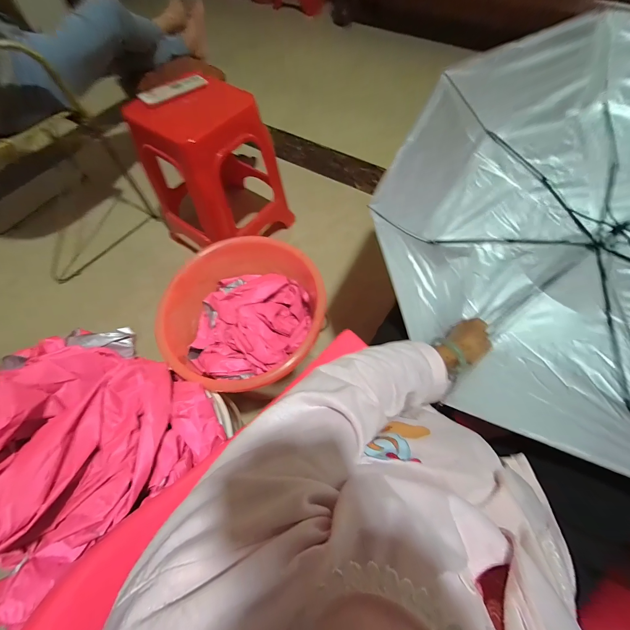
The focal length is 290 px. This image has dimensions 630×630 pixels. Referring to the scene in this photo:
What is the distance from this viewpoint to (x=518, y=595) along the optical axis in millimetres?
207

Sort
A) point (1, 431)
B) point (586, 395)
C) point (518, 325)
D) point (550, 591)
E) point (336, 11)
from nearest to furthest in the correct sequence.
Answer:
point (550, 591) → point (1, 431) → point (586, 395) → point (518, 325) → point (336, 11)

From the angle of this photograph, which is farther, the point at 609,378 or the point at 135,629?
the point at 609,378

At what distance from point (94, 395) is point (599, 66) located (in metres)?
1.15

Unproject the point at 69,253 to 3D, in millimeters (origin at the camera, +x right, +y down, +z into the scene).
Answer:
(-987, -247, 1158)

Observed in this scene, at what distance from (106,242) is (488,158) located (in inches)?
55.27

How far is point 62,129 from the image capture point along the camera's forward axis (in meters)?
1.14

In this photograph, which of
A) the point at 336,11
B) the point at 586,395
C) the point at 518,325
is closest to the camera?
the point at 586,395

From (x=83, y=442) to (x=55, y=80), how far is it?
0.98 m

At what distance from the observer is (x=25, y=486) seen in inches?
14.04

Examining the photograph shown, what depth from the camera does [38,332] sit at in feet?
3.78

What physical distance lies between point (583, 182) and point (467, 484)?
0.69m

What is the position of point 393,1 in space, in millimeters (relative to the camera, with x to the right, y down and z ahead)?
(456, -1812, 1670)

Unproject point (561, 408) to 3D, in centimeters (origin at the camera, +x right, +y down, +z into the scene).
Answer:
(39.0, 14.7, 45.6)

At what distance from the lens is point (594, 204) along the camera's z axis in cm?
59.8

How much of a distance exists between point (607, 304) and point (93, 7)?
1.49 metres

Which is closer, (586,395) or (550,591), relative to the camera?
(550,591)

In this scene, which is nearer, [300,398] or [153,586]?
[153,586]

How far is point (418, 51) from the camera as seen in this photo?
74.17 inches

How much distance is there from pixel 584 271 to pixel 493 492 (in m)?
0.51

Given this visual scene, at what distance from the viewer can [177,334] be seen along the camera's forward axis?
66.4cm

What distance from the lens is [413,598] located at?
137mm

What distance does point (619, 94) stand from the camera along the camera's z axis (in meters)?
0.61
